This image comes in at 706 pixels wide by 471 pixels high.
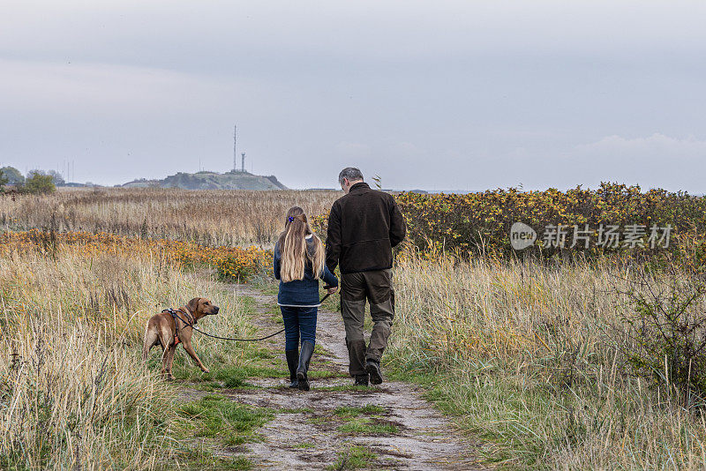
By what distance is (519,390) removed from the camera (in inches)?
509

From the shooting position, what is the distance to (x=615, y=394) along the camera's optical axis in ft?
37.0

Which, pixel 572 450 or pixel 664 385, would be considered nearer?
pixel 572 450

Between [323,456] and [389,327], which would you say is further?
[389,327]

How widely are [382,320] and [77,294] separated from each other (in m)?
5.08

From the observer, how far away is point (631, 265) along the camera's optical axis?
859 inches

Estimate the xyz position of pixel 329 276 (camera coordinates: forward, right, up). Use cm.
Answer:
(1452, -25, -44)

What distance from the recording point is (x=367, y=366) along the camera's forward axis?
593 inches

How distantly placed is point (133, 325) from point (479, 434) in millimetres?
6140

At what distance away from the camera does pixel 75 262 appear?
23.2 metres

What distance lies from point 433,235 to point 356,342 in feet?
38.1

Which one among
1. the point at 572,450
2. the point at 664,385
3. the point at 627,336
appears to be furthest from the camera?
the point at 627,336

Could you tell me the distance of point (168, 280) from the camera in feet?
72.9

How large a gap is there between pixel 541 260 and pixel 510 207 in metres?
2.61

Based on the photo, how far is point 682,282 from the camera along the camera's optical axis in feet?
58.6

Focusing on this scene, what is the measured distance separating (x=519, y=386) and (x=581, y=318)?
2.08 m

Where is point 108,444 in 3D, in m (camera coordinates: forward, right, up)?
(9.16, -1.66, -1.42)

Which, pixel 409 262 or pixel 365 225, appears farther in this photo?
pixel 409 262

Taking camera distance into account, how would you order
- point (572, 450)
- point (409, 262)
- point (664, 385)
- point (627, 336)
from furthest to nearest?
point (409, 262)
point (627, 336)
point (664, 385)
point (572, 450)

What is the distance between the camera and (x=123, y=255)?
2477cm

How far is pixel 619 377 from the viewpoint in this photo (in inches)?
457

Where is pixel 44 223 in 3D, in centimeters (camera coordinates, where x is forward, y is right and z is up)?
(5025, -1149, 44)

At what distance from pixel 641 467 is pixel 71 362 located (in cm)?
456
